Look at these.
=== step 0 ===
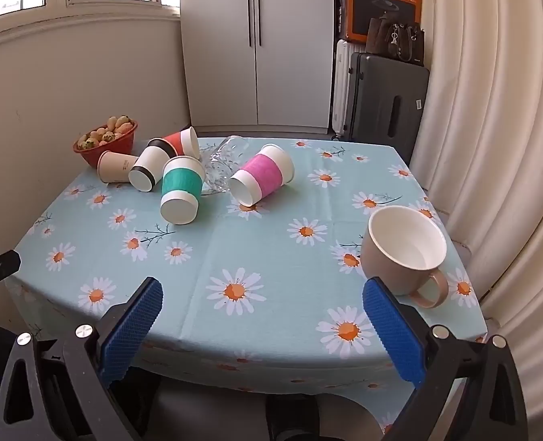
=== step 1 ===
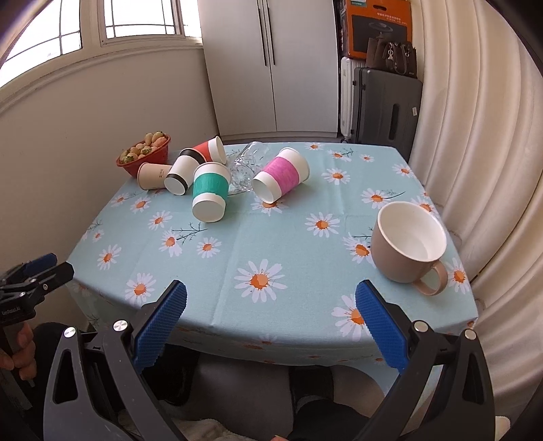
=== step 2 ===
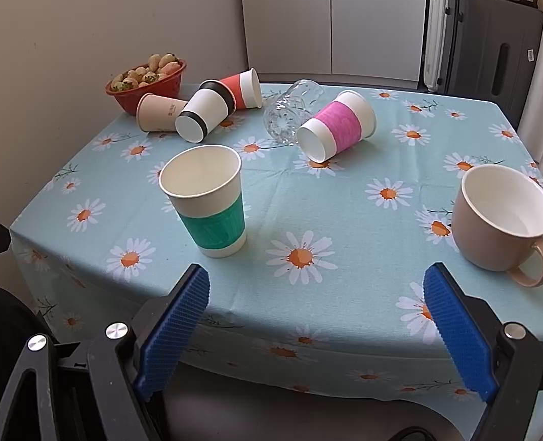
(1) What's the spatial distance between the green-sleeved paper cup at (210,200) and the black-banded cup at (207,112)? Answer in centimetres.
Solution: 25.9
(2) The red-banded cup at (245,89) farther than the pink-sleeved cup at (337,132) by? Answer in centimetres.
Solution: 12.5
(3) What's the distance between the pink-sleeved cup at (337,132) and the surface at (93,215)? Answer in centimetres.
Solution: 35.1
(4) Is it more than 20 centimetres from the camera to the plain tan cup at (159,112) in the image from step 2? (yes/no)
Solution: Yes.
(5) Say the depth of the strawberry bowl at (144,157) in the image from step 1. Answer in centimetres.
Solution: 46.4
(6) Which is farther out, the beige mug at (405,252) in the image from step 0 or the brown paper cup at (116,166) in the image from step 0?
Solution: brown paper cup
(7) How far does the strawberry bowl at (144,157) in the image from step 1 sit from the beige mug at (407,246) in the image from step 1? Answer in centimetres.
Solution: 60.9
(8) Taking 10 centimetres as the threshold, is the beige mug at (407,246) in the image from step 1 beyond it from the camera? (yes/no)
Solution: Yes.
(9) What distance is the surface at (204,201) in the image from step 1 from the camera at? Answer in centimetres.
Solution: 31.8
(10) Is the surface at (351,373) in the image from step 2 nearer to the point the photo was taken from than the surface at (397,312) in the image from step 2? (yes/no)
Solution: No.
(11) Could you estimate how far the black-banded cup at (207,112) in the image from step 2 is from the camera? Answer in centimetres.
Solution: 45.6
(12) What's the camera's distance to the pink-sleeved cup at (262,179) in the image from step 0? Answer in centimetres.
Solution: 37.0
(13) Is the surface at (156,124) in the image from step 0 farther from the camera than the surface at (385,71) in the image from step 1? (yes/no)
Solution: Yes.
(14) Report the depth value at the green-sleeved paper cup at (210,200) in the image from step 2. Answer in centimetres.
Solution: 25.1
